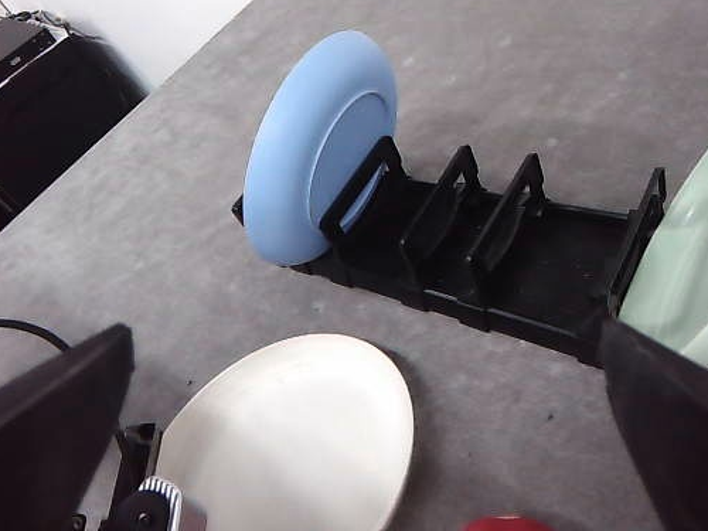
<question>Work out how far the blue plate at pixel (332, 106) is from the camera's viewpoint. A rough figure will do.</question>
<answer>18 inches</answer>
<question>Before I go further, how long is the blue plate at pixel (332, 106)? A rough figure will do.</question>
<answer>7 inches</answer>
